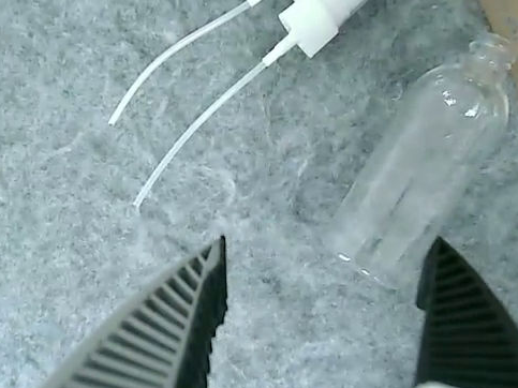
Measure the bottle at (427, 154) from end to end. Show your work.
Physical size ≈ 11.9 cm
Endpoints: (354, 265), (504, 40)
Apparent size = √((504 − 354)² + (265 − 40)²) = 270 px
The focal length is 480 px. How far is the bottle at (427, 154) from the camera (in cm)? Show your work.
Distance = focal length × physical size / apparent size = 480 × 11.9 / 270 = 21.2 cm
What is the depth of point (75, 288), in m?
0.256
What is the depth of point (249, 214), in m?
0.237
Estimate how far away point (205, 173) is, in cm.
23.6
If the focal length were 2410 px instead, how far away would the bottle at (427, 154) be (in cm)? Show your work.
Distance = focal length × physical size / apparent size = 2410 × 11.9 / 270 = 106.2 cm
